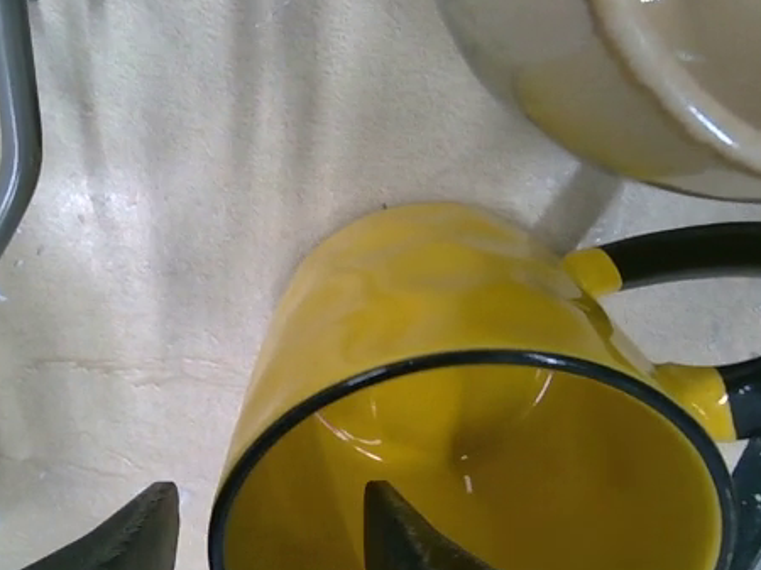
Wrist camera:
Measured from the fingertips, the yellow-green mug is 5.4 cm away.
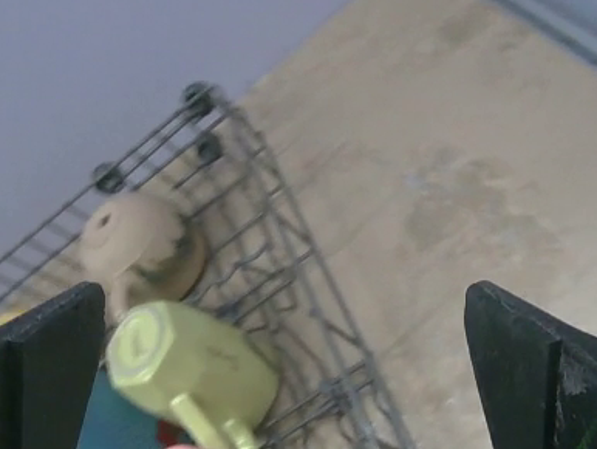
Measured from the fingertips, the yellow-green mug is 26.4 cm away.
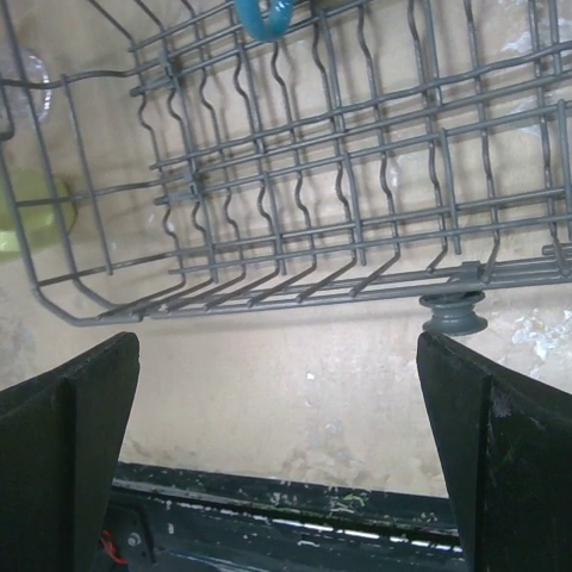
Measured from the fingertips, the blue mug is 19.8 cm away.
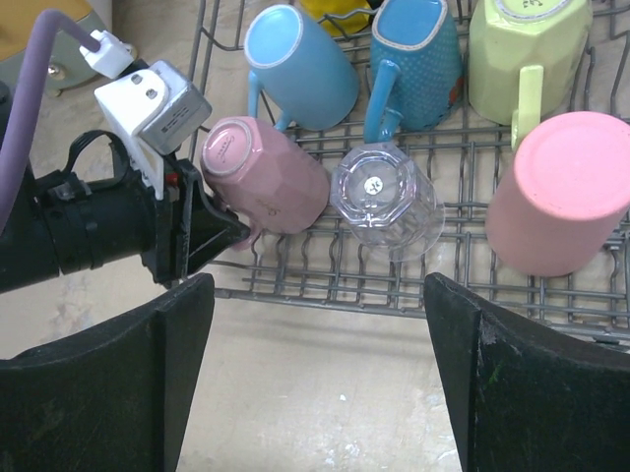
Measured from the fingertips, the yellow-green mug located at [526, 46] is 22.2 cm away.
